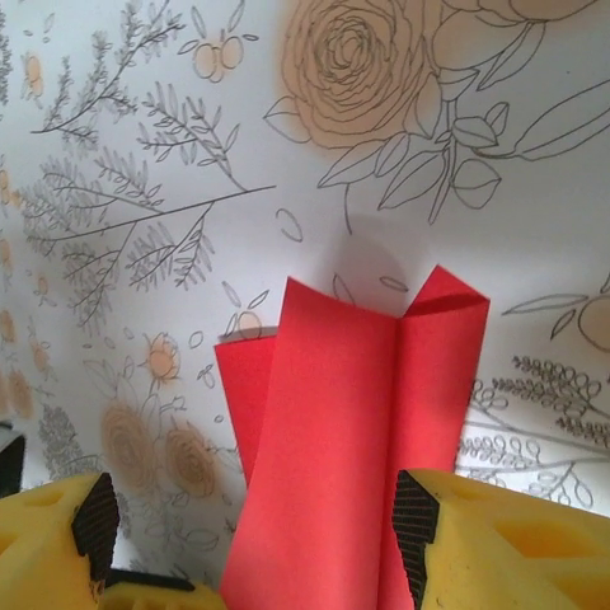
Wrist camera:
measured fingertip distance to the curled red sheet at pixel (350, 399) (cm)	3.4
